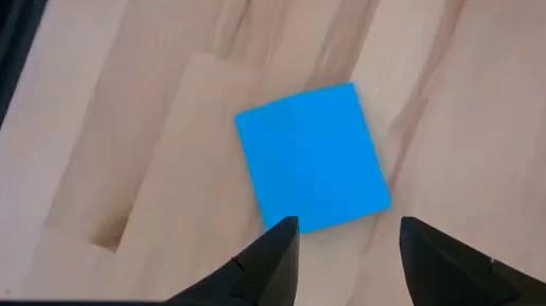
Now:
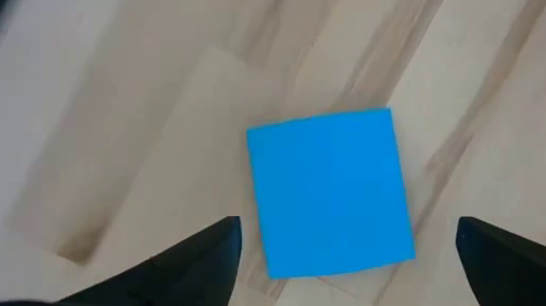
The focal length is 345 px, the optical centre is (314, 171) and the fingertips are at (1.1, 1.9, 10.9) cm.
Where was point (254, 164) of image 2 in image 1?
[245, 144]
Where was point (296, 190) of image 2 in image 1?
[282, 161]
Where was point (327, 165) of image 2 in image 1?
[305, 136]
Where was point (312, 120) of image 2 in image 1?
[289, 100]
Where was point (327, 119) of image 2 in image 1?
[300, 97]
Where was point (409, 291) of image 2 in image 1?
[392, 237]
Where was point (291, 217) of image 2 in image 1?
[280, 185]
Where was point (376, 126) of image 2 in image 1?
[344, 100]
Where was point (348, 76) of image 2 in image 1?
[314, 60]
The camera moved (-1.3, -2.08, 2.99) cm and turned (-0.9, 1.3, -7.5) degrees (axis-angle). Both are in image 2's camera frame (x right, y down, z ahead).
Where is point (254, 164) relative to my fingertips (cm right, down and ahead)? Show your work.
In image 1: (245, 144)
Lens distortion: small
Corrected for the turn = (245, 144) rotated by (0.9, -1.3, 7.5) degrees = (241, 129)
Shift in y = 129 - 164 = -35 px
Pixels from centre = 129 - 171 = -42 px
Depth = (focal length * move down - pixels from centre * move ahead) / shift = (345 * (-2.08) - (-42) * 2.99) / (-35) = (-717.6 - (-125.58)) / (-35) = -592.02 / (-35) = 16.9 cm
Right of the camera = (x - centre x) * depth / focal length = (254 - 314) * 16.9 / 345 = -2.9 cm
Down from the camera = (y - centre y) * depth / focal length = (164 - 171) * 16.9 / 345 = -0.3 cm
From the fingertips = (right, down, depth) - fingertips = (-2.9, -0.3, 16.9) - (1.1, 1.9, 10.9) = (-4.0, -2.2, 6.0) cm
Is that point where the fingertips would close? no
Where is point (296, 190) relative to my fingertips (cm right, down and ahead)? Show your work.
In image 1: (282, 161)
Lens distortion: small
Corrected for the turn = (282, 161) rotated by (0.9, -1.3, 7.5) degrees = (276, 151)
Shift in y = 151 - 190 = -39 px
Pixels from centre = 151 - 171 = -20 px
Depth = (focal length * move down - pixels from centre * move ahead) / shift = (345 * (-2.08) - (-20) * 2.99) / (-39) = (-717.6 - (-59.8)) / (-39) = -657.8 / (-39) = 16.9 cm
Right of the camera = (x - centre x) * depth / focal length = (296 - 314) * 16.9 / 345 = -0.9 cm
Down from the camera = (y - centre y) * depth / focal length = (190 - 171) * 16.9 / 345 = 0.9 cm
From the fingertips = (right, down, depth) - fingertips = (-0.9, 0.9, 16.9) - (1.1, 1.9, 10.9) = (-2.0, -1.0, 6.0) cm
Is that point where the fingertips would close? no
